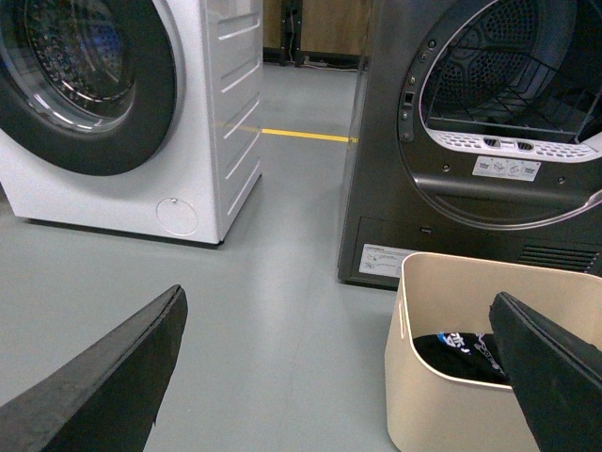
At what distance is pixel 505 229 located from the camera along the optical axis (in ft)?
2.488

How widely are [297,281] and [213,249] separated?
0.839 ft

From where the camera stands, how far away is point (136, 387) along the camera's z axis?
77 millimetres

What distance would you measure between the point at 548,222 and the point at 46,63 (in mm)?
1142

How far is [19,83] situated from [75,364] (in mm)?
1002

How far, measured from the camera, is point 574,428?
0.074 metres

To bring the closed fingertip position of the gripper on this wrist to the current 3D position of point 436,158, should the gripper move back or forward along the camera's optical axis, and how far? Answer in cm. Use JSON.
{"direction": "forward", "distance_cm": 61.9}

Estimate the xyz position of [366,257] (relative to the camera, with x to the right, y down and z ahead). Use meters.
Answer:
(0.144, 0.057, 0.823)

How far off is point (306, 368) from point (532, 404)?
2.067 feet

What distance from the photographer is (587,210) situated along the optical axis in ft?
2.376

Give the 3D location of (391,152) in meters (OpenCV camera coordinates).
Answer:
(0.174, -0.152, 0.717)

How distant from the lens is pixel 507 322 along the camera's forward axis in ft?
0.301

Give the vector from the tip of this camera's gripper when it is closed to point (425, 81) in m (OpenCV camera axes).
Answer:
(0.210, -0.283, 0.556)

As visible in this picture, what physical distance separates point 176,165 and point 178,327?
33.49 inches

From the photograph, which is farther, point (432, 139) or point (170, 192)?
point (170, 192)

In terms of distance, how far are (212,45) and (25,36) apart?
1.377 ft

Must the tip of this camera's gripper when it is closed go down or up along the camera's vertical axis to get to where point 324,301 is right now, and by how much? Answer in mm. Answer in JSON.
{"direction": "down", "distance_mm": 139}

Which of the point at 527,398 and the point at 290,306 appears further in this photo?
the point at 290,306

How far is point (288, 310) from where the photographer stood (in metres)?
0.812

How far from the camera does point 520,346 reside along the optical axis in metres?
0.088

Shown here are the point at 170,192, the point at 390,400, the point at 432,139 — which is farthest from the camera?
the point at 170,192

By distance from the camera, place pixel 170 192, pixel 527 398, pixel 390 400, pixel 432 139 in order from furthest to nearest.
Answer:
pixel 170 192
pixel 432 139
pixel 390 400
pixel 527 398

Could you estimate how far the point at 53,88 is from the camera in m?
0.873

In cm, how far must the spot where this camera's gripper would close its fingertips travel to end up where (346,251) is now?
73.2

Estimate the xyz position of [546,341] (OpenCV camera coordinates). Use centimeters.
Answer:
(5.2, 2.3, 7.9)

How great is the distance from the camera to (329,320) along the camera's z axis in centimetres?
79.6

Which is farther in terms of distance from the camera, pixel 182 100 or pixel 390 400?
pixel 182 100
